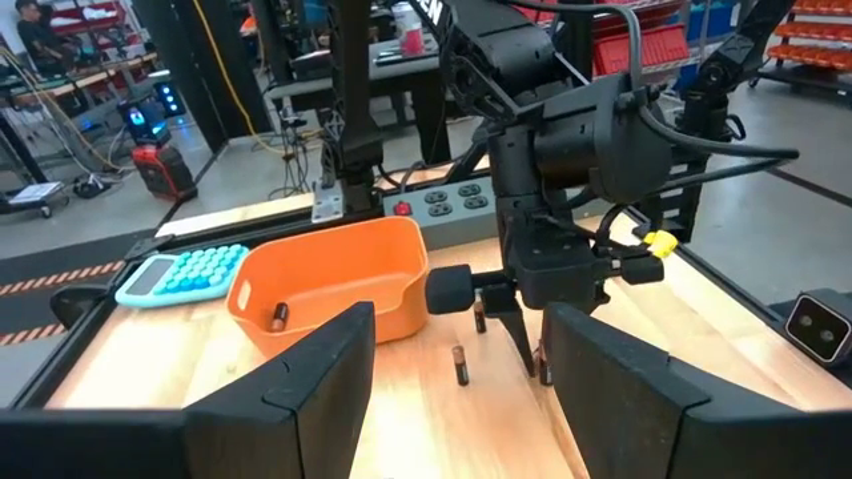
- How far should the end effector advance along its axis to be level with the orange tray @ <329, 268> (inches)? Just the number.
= 15.6
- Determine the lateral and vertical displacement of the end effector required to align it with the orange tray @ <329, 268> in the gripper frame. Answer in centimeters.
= 13.6 to the left, 15.6 down
